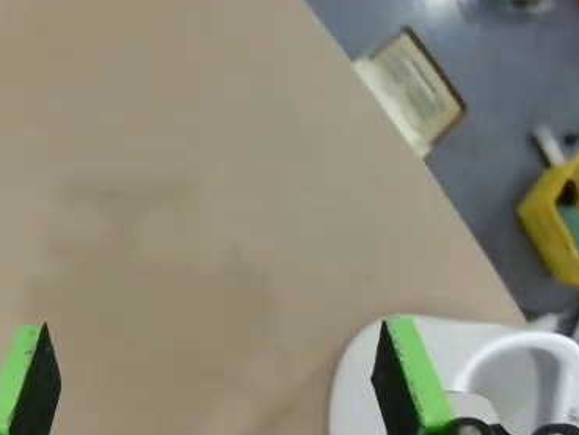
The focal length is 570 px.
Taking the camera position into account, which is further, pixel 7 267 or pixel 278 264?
pixel 278 264

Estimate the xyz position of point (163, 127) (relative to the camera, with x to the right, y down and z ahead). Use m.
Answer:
(-0.085, -0.060, 0.377)

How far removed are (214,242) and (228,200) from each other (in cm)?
3.1

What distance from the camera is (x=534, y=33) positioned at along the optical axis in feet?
5.620

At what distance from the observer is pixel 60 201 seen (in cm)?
35.1

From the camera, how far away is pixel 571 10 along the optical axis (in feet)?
5.902

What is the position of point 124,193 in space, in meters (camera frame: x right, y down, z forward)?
(-0.108, -0.015, 0.366)

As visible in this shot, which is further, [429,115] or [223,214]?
[429,115]

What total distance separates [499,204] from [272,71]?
1337mm

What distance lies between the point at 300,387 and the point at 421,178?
18.5 cm

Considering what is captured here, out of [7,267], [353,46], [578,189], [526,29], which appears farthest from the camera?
[526,29]

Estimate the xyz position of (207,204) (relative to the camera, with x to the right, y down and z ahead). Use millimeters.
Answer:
(-55, -8, 385)

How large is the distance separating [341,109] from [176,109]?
0.125 meters

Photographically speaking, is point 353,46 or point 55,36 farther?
point 353,46

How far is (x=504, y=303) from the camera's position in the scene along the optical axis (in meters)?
0.471

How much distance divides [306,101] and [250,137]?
5.3 cm

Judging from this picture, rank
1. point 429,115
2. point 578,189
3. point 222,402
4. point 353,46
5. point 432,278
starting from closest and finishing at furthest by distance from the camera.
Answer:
1. point 222,402
2. point 432,278
3. point 429,115
4. point 353,46
5. point 578,189

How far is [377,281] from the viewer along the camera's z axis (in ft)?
1.401

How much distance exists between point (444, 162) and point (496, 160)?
0.664 ft

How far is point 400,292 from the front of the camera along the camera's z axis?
0.434m

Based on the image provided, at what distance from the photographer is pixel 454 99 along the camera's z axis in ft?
4.311

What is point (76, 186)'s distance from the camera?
13.98 inches

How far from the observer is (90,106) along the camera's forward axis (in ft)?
1.182
